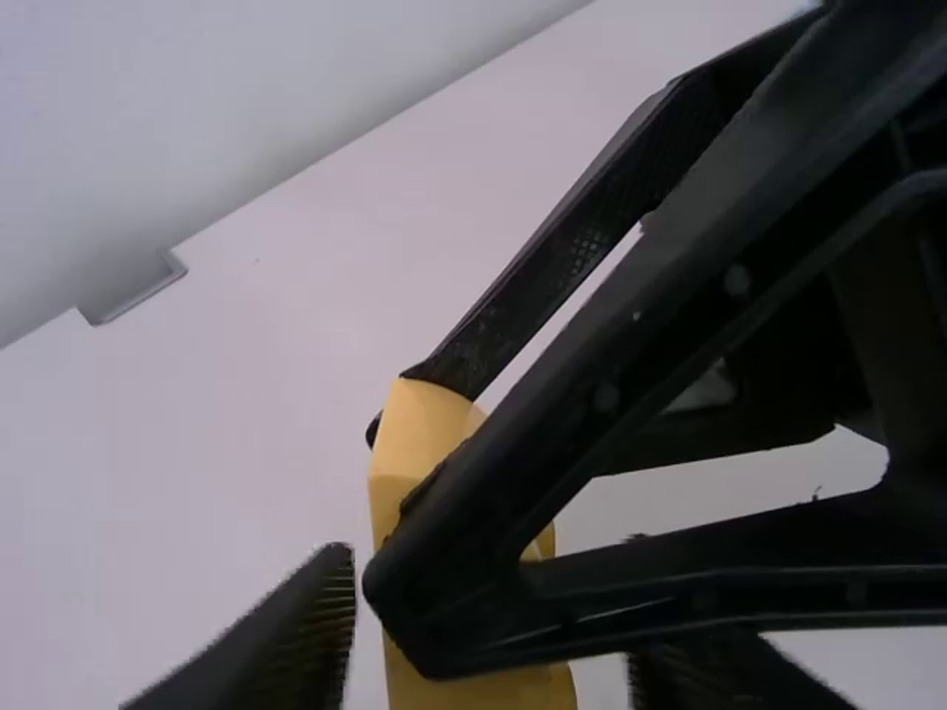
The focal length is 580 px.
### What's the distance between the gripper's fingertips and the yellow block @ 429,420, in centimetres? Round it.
3

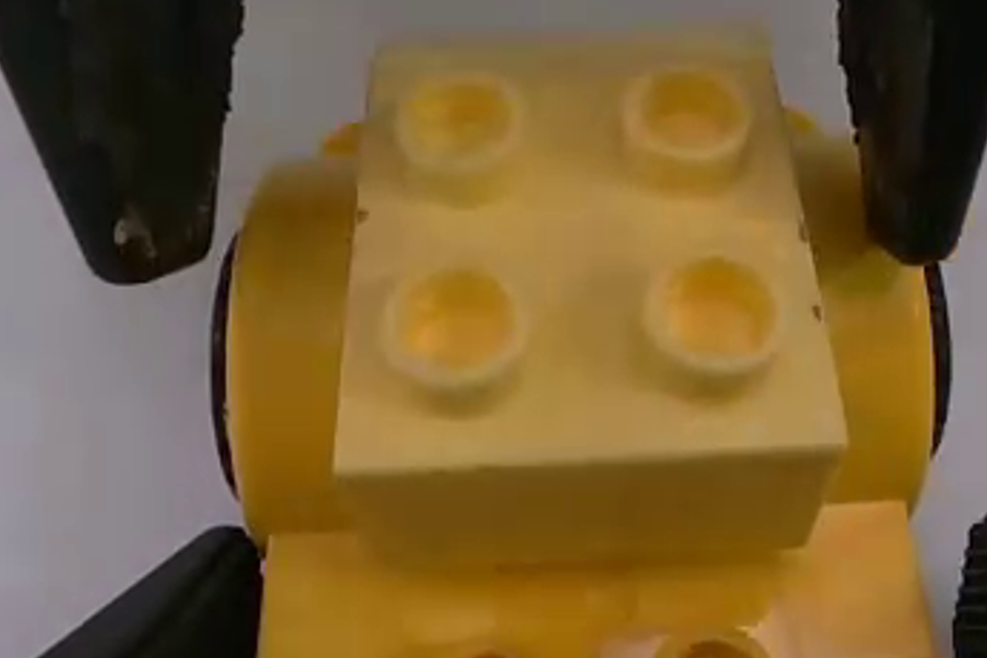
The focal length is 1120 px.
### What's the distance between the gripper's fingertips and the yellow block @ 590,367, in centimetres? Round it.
3

